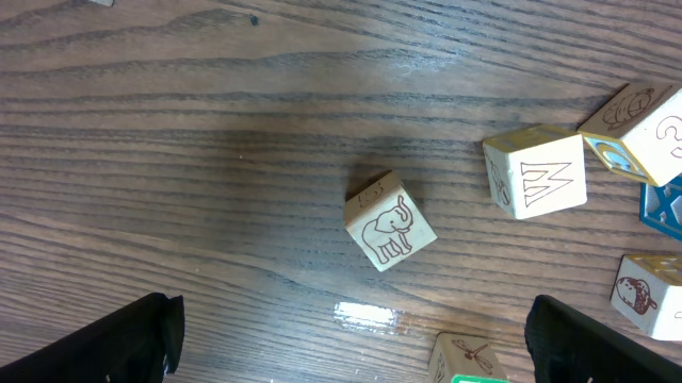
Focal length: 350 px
> Forward gap along the approach axis between gripper tips and the elephant drawing @ (385, 230) in centimeters? Digits only.
5.7
> To grab the brown fruit-like drawing @ (633, 288), do I steer left or right?
right
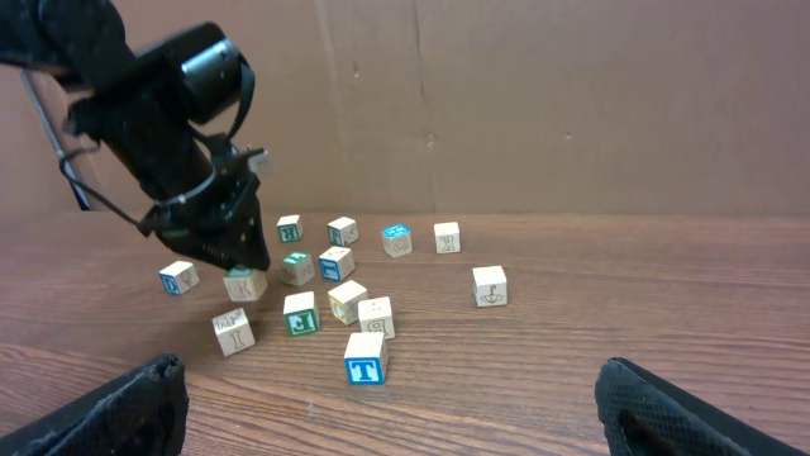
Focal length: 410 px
> Forward gap along the approach axis between gripper tips and the cube @ (363, 356) in centimeters? Digits only.
18.6
> To grab the cube @ (363, 356), do I steer left or right?
left
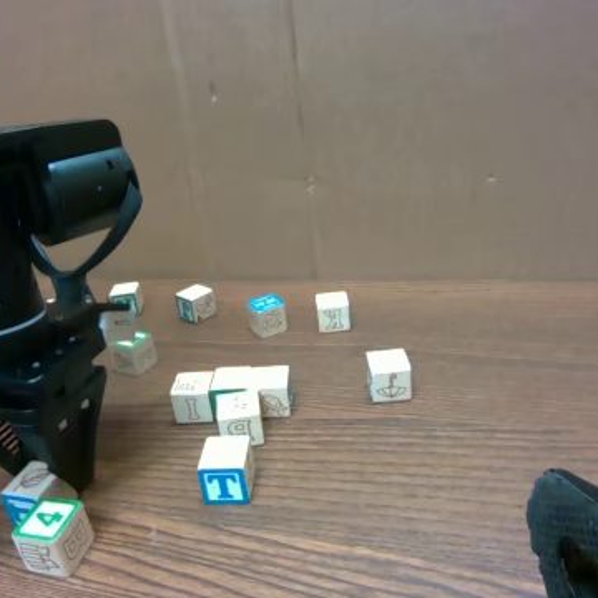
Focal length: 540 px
> Forward gap along the approach axis between gripper tips and the pale cube @ (386, 362) in centimeters? Digits only.
28.6
> To grab the pale cube @ (386, 362), do I steer left or right?
right
